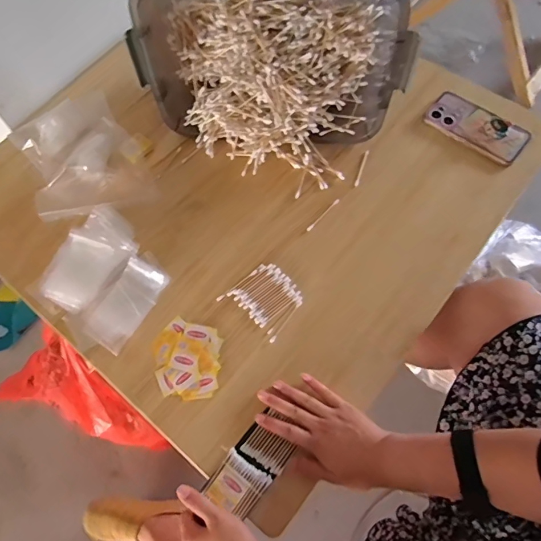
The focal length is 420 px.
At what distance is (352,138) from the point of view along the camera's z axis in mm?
725

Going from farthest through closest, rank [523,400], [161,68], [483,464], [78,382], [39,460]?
[39,460] > [78,382] > [161,68] > [523,400] > [483,464]

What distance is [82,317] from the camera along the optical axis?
611mm

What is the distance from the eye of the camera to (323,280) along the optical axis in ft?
2.136

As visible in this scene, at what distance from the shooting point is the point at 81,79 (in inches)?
30.28

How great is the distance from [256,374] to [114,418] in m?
0.436

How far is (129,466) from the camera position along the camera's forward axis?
100.6 cm

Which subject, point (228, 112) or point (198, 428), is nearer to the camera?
point (198, 428)

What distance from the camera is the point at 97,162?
693 mm

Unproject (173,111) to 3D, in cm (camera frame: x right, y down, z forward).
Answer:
(-16.8, -27.3, 72.8)

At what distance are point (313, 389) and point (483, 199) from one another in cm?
41.6

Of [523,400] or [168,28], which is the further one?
[168,28]

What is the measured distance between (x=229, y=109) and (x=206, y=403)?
0.447 meters

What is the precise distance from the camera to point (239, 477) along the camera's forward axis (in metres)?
0.524

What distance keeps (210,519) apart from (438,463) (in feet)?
0.861

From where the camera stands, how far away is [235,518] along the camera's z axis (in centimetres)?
49.0

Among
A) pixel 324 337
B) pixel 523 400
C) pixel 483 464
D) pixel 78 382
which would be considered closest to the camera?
pixel 483 464

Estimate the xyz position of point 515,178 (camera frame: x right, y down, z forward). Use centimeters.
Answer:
(39.8, -14.9, 70.0)

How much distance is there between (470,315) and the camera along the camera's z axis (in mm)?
580

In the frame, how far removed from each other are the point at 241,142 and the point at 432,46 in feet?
4.155

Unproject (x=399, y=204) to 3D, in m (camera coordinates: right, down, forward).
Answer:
(0.208, -0.106, 0.691)

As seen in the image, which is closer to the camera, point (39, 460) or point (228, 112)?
point (228, 112)

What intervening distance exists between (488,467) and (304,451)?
0.209 metres
